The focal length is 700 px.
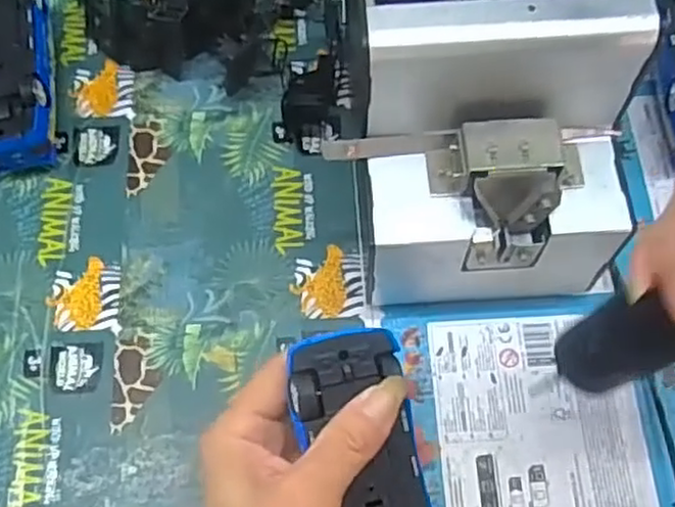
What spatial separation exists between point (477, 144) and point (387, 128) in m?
0.046

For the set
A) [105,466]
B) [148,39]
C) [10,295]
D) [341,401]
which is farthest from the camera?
[148,39]

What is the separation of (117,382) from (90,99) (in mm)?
194

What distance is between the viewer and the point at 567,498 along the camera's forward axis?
13.83 inches

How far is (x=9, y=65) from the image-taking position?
16.76 inches

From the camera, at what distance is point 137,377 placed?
38.3cm

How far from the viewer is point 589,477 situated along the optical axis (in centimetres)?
35.5

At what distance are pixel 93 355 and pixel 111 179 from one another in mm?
115

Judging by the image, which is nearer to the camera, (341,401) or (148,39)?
(341,401)

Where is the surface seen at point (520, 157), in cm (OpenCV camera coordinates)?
(8.2, -4.2, 32.0)

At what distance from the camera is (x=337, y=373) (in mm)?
306

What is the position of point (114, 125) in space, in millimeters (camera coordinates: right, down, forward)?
(-143, -80, 457)

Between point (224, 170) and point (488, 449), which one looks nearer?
point (488, 449)

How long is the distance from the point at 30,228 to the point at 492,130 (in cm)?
27.7

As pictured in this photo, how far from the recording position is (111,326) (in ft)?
1.302

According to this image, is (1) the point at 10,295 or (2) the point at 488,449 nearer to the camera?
(2) the point at 488,449

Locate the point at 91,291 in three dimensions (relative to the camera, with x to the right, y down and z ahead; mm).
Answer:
(-144, 24, 406)

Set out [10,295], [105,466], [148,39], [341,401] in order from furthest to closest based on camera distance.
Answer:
1. [148,39]
2. [10,295]
3. [105,466]
4. [341,401]

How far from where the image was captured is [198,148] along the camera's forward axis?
44.8cm

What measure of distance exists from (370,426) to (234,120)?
0.798 feet

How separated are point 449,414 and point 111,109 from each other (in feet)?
0.946

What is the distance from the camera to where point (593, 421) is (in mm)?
369

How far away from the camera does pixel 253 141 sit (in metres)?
0.450
